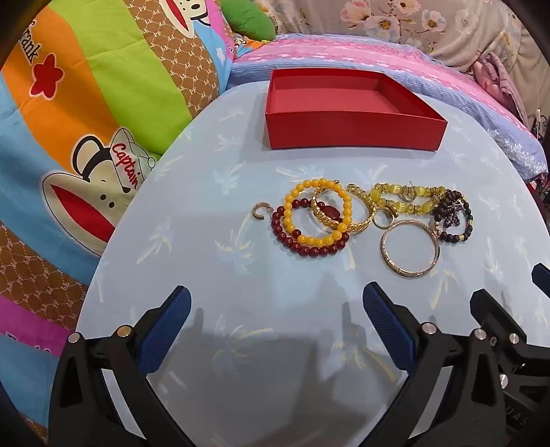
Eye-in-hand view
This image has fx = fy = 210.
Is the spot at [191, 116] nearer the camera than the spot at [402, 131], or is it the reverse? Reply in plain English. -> That's the spot at [402, 131].
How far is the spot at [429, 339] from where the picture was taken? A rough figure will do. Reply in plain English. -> The spot at [429, 339] sits about 56 mm away.
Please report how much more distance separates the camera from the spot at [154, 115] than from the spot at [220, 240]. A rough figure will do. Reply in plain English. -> Looks like 90 mm.
